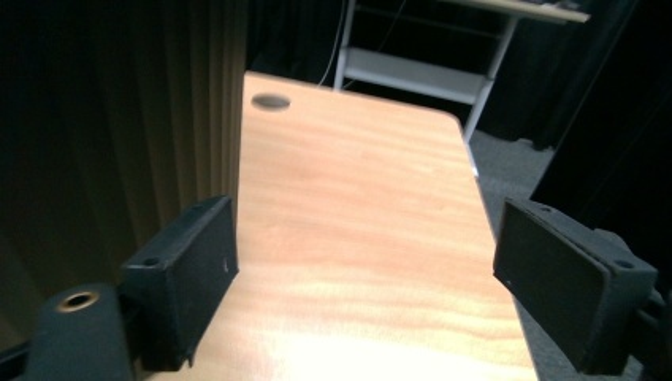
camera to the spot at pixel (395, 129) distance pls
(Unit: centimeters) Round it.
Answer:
43 cm
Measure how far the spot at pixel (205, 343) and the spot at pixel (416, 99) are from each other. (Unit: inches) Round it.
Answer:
81 in
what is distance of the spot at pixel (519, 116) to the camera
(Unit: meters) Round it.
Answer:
1.94 m
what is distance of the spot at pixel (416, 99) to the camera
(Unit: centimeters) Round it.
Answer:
206 cm
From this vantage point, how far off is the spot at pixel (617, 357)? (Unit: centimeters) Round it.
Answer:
7 cm
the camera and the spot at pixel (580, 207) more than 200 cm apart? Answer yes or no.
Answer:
No
